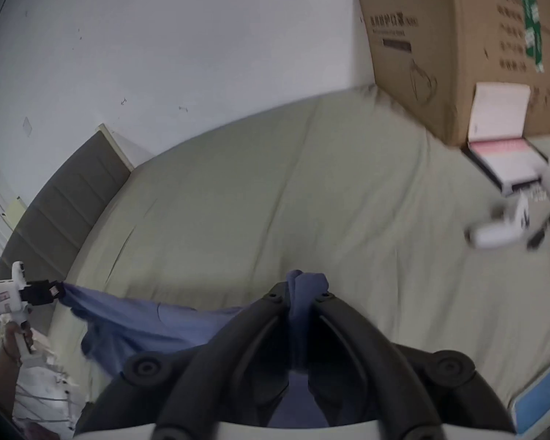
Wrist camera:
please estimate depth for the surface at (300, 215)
It's 370 millimetres away.
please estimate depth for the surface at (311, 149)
It's 501 millimetres away.
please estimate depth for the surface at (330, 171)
It's 419 millimetres away.
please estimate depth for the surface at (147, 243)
It's 503 millimetres away.
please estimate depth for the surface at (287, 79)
It's 767 millimetres away.
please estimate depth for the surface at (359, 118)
It's 535 millimetres away.
